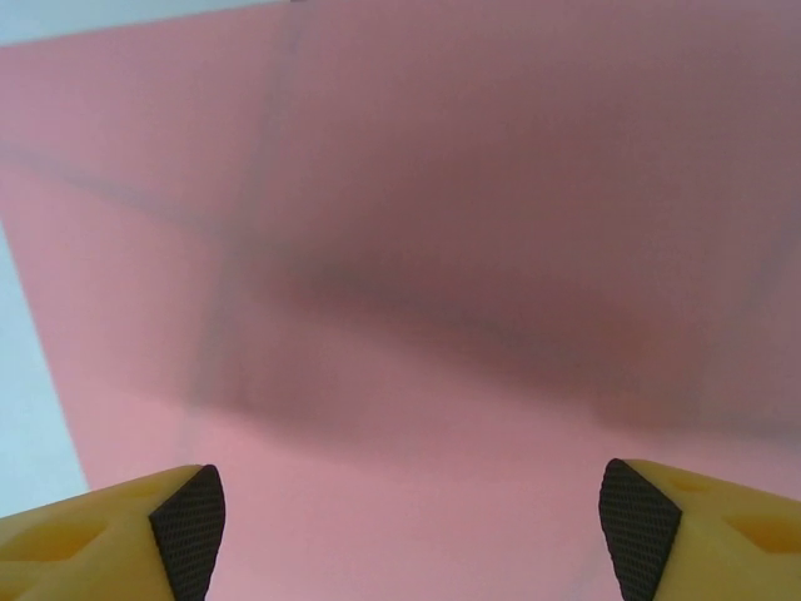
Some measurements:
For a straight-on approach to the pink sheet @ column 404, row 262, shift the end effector 1 millimeter left and 35 millimeters up.
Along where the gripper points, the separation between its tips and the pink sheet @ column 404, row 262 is 26 millimeters.
